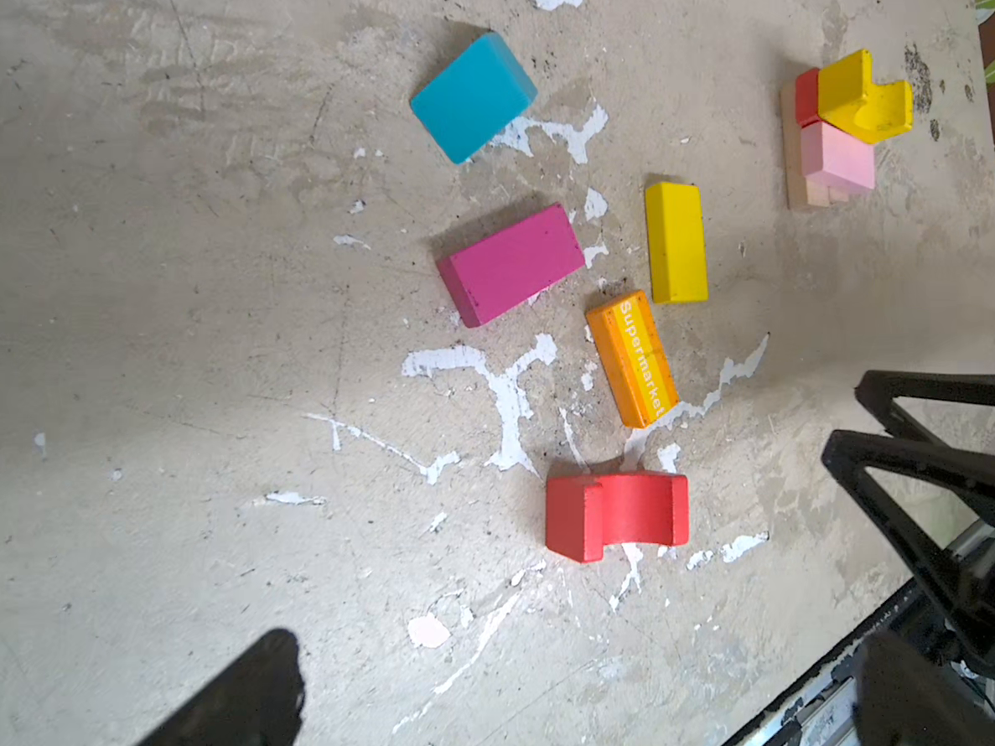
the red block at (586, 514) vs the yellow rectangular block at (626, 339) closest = the red block
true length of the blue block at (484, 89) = 4.5 cm
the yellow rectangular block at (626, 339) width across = 3.2 cm
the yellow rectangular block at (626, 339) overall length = 5.8 cm
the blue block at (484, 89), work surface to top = 2.8 cm
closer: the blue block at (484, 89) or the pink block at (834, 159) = the blue block
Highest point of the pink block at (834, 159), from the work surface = 3.1 cm
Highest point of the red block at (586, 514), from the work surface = 2.9 cm
